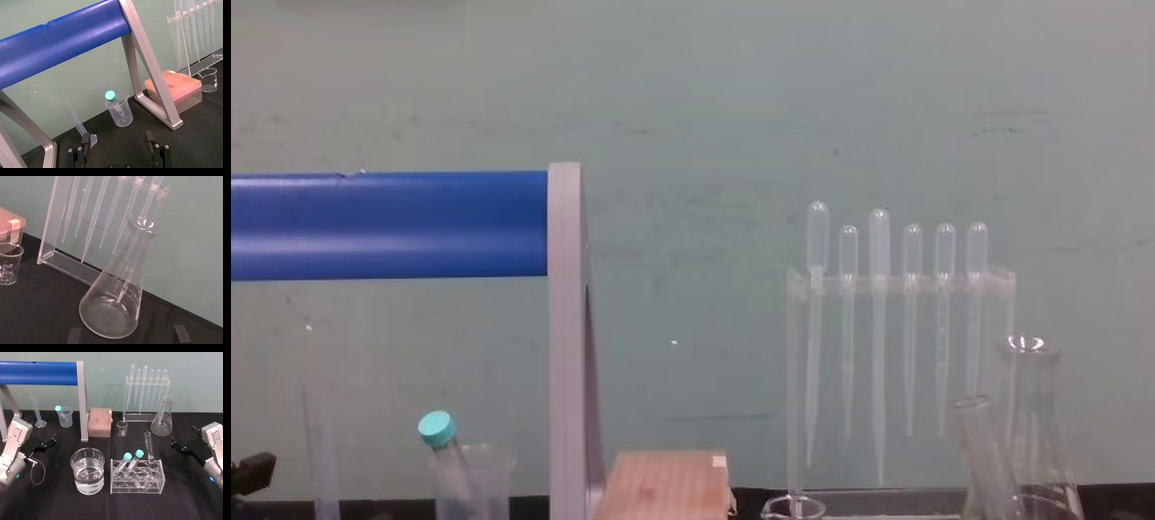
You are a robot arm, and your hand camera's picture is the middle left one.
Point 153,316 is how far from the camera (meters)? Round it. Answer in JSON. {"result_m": 0.37}
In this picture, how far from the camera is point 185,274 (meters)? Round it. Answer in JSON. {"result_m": 0.65}
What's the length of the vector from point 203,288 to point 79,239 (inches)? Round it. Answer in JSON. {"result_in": 15}
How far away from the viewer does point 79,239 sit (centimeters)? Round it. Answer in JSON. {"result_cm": 71}
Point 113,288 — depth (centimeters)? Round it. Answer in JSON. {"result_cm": 32}
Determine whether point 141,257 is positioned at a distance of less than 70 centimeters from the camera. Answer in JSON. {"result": true}
